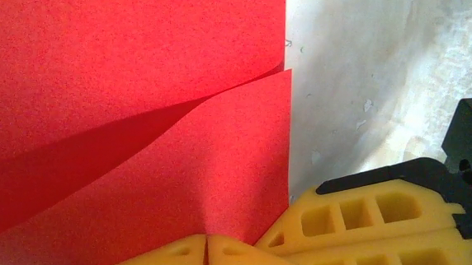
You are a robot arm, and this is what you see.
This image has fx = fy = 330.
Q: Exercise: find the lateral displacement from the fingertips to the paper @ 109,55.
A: Left 1.9 cm.
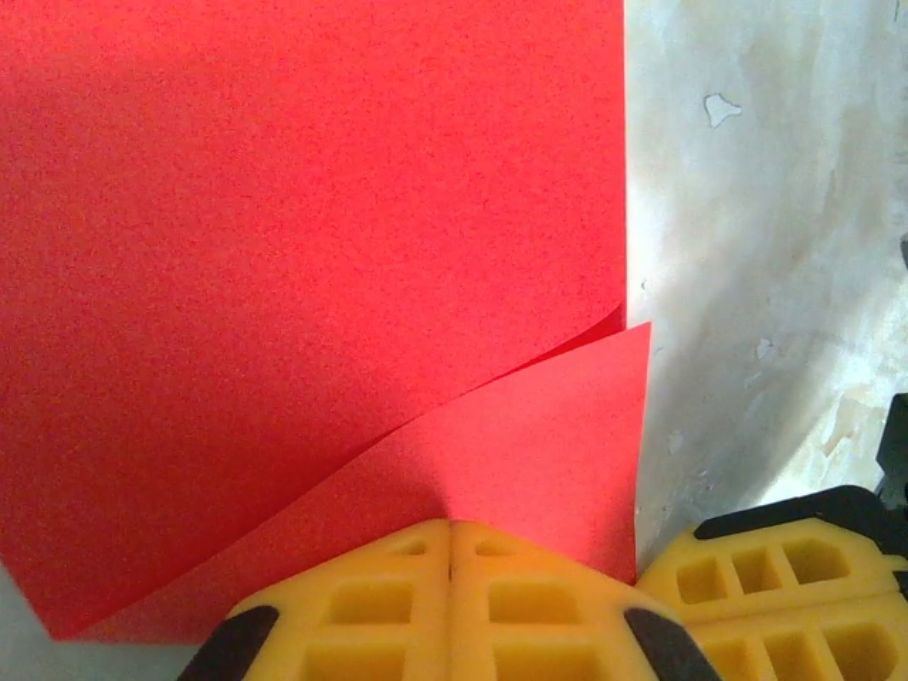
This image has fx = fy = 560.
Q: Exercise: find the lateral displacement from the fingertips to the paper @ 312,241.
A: Left 1.7 cm.
